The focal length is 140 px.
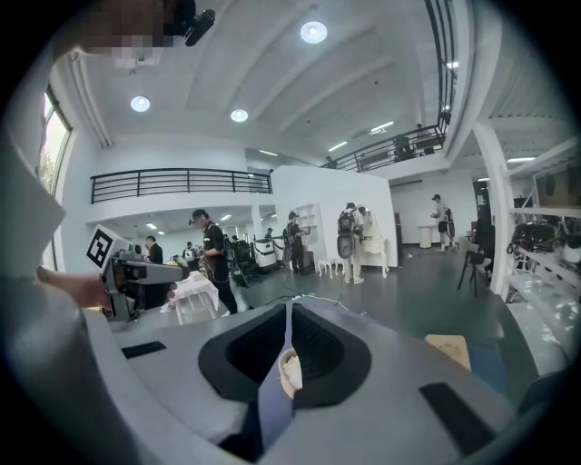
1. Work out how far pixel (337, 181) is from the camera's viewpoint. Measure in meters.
approx. 3.31 m
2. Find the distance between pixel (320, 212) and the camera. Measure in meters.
approx. 3.78 m
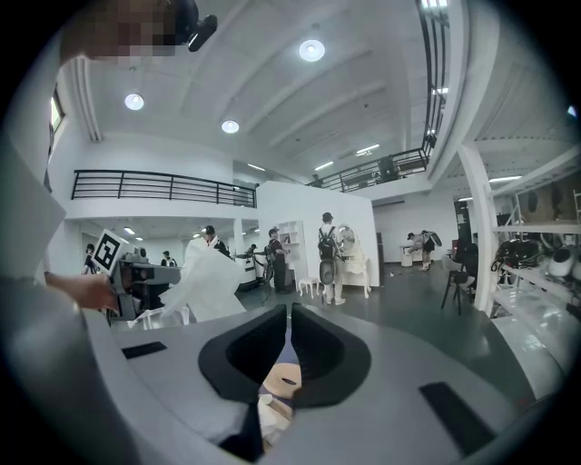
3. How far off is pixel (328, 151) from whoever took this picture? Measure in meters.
approx. 6.44 m
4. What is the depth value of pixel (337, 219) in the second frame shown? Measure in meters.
approx. 3.26 m
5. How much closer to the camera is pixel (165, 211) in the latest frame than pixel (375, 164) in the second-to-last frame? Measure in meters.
1.02 m
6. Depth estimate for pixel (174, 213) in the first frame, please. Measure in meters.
approx. 3.59 m
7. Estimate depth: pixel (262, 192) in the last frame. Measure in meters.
approx. 4.84 m
